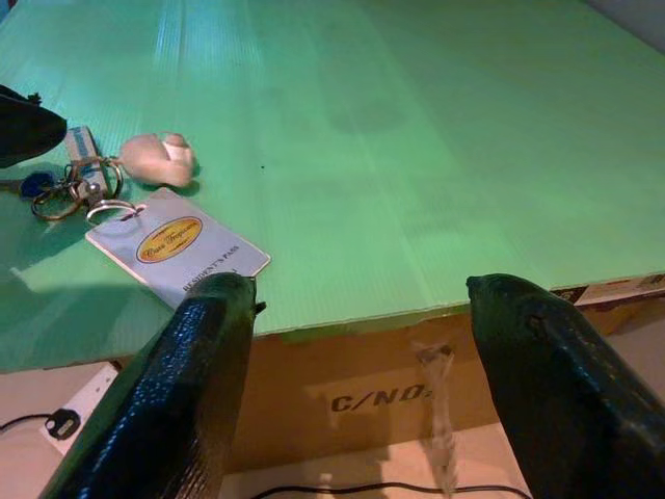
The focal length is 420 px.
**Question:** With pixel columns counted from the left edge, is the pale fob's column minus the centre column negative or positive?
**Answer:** negative

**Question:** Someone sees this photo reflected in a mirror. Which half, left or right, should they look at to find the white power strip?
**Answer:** right

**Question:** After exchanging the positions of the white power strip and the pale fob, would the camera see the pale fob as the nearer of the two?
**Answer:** no

